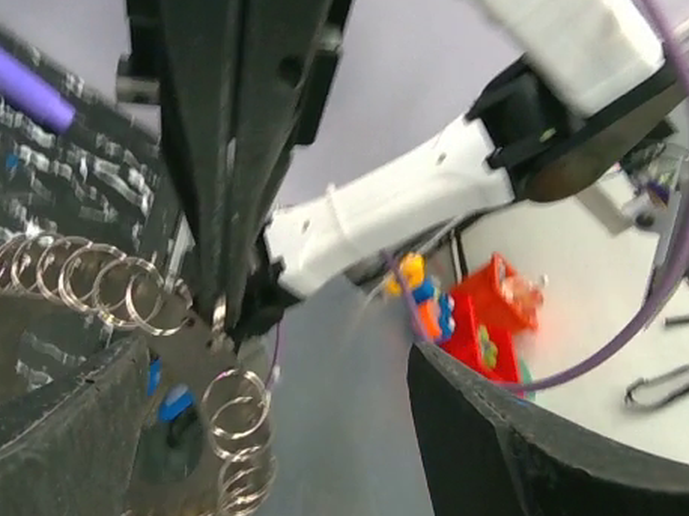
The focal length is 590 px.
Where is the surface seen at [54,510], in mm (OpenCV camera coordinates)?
(-43, 37, 82)

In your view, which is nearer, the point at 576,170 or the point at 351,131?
the point at 576,170

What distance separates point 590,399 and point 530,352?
1.134 ft

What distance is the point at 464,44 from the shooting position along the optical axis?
27.03 inches

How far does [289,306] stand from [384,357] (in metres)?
0.354

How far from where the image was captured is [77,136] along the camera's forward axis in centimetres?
60.9

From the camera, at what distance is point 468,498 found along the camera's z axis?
0.100 meters

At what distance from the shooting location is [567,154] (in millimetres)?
422

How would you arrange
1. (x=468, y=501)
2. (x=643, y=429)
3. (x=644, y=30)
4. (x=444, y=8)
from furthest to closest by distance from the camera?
(x=643, y=429) → (x=444, y=8) → (x=644, y=30) → (x=468, y=501)

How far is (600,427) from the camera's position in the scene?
7.761 ft

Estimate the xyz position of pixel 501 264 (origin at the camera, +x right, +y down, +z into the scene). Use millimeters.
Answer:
(710, 30, 2769)

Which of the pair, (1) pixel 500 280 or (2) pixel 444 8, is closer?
(2) pixel 444 8

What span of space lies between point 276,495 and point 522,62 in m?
0.434

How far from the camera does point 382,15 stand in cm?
65.8

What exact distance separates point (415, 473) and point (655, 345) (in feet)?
6.717

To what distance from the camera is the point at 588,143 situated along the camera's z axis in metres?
0.417

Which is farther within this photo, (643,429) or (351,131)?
(643,429)

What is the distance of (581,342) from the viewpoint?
8.620 feet

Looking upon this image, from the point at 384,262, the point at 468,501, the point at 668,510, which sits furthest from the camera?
the point at 384,262

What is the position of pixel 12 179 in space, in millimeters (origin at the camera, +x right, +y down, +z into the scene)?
(-305, -73, 515)

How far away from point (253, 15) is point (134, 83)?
0.245ft

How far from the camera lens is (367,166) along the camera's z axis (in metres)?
0.802

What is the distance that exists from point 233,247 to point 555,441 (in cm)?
12.1
